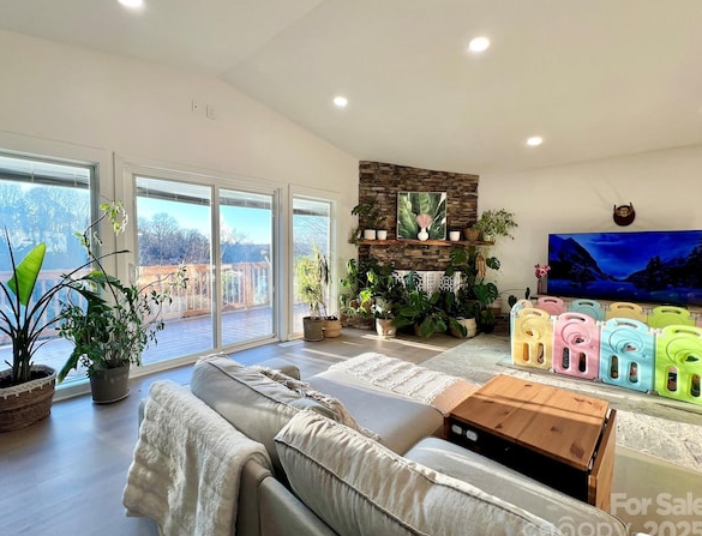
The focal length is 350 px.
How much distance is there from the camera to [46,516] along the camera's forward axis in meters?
1.73

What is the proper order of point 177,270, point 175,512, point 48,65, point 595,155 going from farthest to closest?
point 595,155 → point 177,270 → point 48,65 → point 175,512

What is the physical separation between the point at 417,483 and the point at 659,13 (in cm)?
358

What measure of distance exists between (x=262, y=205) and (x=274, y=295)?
48.5 inches

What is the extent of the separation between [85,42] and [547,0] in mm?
3676

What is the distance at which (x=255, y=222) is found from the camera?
451 cm

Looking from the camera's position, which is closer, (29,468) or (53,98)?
(29,468)

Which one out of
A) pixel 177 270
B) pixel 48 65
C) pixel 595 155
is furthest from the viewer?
pixel 595 155

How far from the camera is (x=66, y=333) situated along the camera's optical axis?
272 centimetres

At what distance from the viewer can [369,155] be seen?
549cm

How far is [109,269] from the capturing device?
10.7ft

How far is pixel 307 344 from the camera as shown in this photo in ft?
15.4

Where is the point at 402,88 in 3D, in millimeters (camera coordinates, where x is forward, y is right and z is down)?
(3654, 541, -1888)

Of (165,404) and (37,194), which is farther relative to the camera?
(37,194)

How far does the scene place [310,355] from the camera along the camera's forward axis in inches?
166

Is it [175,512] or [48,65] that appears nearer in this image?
[175,512]

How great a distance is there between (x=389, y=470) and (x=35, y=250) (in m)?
3.01

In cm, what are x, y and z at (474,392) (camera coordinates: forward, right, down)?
(208, 74, 75)

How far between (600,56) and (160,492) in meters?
4.29

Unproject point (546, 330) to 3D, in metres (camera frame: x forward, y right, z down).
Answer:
(3.84, 2.17, 0.70)

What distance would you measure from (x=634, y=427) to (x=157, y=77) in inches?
204

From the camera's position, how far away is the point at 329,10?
2.73 meters

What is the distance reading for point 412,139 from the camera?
4789mm
